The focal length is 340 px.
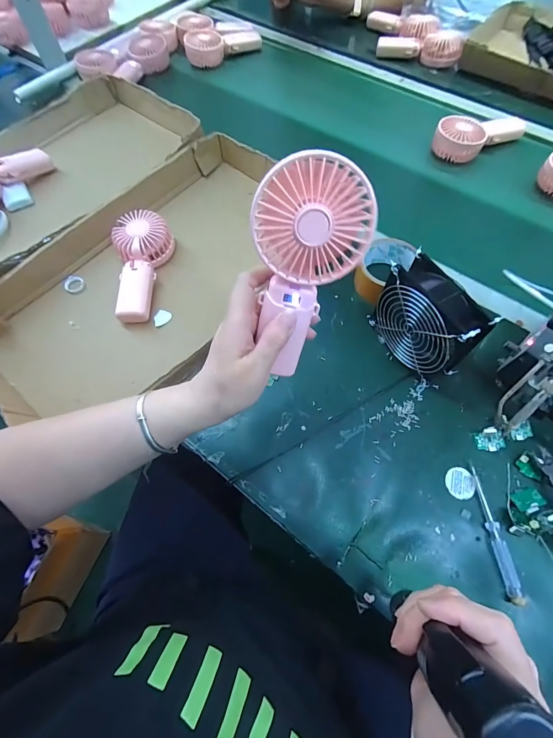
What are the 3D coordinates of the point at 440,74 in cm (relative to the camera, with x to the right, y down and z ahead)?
(35.8, -64.1, 74.9)

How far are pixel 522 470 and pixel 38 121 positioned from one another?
3.198 ft

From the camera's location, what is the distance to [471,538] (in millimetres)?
374

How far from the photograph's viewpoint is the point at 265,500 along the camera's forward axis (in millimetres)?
395

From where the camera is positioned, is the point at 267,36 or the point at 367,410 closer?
the point at 367,410

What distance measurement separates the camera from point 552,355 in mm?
294

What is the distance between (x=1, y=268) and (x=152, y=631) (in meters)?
0.49

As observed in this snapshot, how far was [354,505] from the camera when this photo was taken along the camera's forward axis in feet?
1.28

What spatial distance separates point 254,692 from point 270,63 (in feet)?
3.66

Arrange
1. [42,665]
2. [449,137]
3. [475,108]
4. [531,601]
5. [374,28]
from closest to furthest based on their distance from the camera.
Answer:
[42,665] → [531,601] → [449,137] → [475,108] → [374,28]

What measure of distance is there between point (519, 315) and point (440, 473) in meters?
0.27

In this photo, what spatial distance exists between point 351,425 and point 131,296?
1.145 ft

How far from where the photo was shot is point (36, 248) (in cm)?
48.8

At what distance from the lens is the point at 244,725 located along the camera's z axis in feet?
0.71

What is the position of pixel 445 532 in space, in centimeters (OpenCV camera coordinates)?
(18.5, 17.9, 37.8)

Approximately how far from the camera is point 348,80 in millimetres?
770

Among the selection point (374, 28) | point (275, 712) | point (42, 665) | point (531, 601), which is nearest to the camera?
point (42, 665)

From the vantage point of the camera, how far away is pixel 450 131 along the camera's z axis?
612 mm

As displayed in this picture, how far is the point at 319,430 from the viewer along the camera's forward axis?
16.87 inches

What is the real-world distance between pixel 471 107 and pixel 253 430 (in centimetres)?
78.4

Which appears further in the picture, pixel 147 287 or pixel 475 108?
pixel 475 108

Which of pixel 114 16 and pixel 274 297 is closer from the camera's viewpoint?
pixel 274 297

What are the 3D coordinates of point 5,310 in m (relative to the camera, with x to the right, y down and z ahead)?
(-0.379, -0.082, 0.480)
